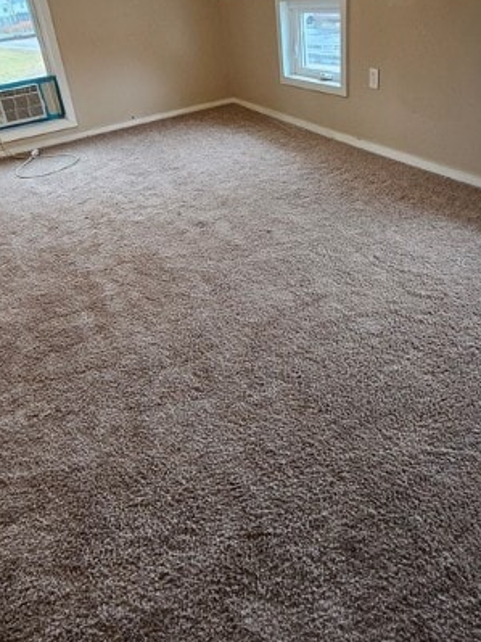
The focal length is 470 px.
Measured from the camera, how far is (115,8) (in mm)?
3330

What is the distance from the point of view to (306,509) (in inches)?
52.6

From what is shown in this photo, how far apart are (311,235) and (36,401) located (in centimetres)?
141

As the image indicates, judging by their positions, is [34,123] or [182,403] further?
[34,123]

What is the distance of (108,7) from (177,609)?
3936 millimetres

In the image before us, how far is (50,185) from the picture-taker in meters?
3.05

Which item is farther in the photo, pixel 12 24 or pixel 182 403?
pixel 12 24

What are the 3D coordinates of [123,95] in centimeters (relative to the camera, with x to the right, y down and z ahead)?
(-105, -203, 377)

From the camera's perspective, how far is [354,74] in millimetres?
2916

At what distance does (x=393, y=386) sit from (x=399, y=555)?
49 centimetres

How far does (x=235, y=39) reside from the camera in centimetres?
379

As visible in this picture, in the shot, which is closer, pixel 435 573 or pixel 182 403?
pixel 435 573

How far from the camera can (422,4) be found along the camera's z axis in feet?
7.57

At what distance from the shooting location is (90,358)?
1778 millimetres

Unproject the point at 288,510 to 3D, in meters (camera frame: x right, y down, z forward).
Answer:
(0.12, 0.45, 1.34)

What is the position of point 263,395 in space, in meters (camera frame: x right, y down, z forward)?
(0.07, 0.21, 1.61)

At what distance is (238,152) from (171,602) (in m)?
2.79

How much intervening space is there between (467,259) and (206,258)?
1.16 m

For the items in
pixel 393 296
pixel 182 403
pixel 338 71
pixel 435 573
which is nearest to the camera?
pixel 435 573

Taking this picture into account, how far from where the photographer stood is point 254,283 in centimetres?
204

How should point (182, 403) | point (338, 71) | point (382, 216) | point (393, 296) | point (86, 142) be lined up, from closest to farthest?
point (182, 403), point (393, 296), point (382, 216), point (338, 71), point (86, 142)

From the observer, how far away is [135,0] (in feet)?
11.1

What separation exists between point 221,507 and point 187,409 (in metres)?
0.33
